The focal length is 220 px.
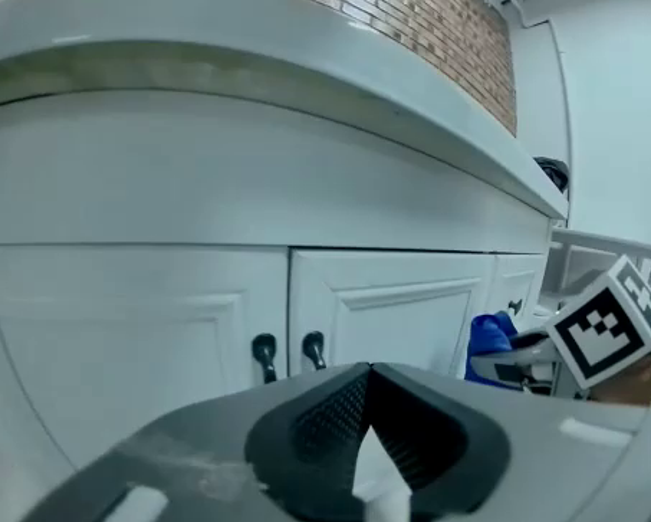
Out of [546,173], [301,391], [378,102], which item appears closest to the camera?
[301,391]

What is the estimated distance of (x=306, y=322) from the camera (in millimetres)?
159

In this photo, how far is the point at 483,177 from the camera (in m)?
0.194

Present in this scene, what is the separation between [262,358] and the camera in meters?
0.149

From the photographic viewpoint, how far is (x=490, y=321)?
0.212 metres

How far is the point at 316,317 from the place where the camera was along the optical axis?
16.1 centimetres

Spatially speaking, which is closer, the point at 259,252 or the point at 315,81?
the point at 315,81

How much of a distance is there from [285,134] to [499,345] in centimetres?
28.9

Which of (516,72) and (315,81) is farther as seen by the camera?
(516,72)

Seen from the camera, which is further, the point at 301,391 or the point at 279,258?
the point at 279,258

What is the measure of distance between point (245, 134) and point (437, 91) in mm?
129

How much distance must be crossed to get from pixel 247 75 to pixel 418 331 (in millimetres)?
256

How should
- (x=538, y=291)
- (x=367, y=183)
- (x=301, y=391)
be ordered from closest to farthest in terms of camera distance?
(x=301, y=391), (x=367, y=183), (x=538, y=291)

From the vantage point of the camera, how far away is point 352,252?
0.160 m

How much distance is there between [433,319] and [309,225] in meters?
0.179

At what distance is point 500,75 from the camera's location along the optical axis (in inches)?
32.16

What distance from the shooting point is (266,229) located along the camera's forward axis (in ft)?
0.436

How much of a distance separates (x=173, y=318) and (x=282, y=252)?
0.081 meters

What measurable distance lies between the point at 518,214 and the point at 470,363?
24.3cm

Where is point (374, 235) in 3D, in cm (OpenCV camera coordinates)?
(3.8, -2.0, 16.3)

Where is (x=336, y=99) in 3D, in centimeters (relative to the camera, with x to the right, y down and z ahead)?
(0.4, -9.1, 10.5)

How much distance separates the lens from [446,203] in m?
0.186

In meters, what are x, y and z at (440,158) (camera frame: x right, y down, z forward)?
(0.103, -0.095, 0.168)
